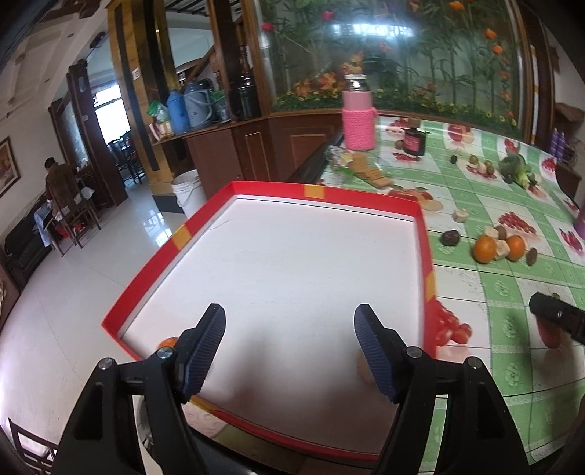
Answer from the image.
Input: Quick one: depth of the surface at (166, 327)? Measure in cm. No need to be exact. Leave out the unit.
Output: 17
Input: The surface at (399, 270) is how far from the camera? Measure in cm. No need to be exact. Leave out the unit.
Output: 20
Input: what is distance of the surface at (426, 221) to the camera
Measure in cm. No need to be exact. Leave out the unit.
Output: 26
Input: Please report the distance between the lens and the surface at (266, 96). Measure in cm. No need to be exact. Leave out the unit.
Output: 124
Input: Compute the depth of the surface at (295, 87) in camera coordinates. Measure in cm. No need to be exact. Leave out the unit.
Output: 120
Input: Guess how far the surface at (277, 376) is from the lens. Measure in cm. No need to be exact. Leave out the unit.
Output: 14
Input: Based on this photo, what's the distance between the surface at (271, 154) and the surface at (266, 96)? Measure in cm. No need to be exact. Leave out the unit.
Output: 41
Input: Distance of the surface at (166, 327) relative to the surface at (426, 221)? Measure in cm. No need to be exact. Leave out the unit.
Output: 32
